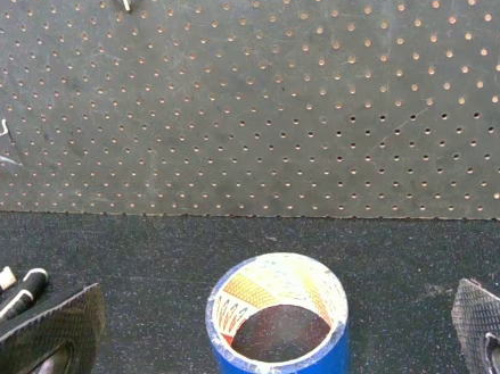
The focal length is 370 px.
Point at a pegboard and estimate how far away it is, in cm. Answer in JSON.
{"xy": [420, 91], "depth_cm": 30.7}
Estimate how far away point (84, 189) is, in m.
0.424
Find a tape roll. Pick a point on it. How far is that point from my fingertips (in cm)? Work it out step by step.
Where the fingertips would meet: pixel (281, 287), depth ≈ 9.9 cm
Tape roll: pixel (278, 281), depth ≈ 27.4 cm
Forward = object depth − fingertip depth = 27.4 − 9.9 = 17.5 cm
Right of the fingertips ≈ -0.2 cm
Down from the fingertips ≈ 4.9 cm
Total distance = √(forward² + right² + down²) = √(17.5² + (-0.2)² + 4.9²) = 18.2 cm
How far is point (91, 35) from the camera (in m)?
0.346
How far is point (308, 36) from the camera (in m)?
0.305
